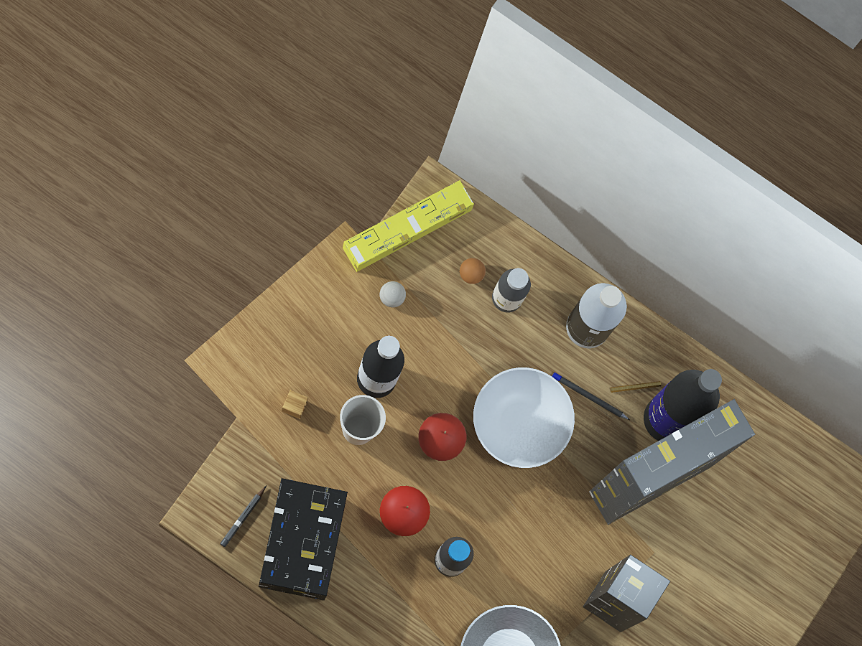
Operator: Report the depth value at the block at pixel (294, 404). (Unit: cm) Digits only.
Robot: 338
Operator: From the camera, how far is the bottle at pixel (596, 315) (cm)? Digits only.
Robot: 332
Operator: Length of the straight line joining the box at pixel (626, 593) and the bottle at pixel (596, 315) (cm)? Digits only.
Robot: 42
